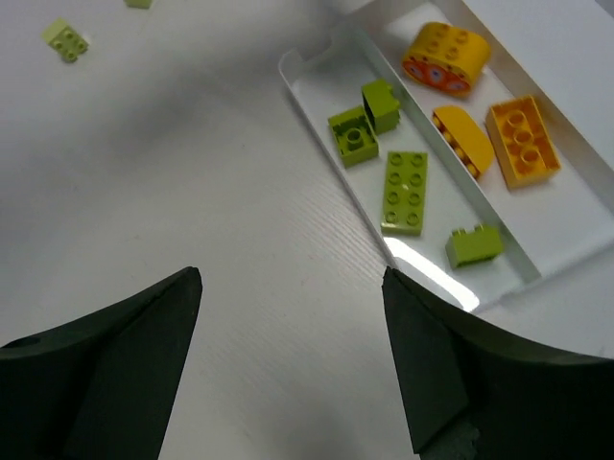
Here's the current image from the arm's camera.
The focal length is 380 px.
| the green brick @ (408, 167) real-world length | 6.6 cm |
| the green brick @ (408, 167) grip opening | 3.1 cm |
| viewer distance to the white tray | 28.0 cm |
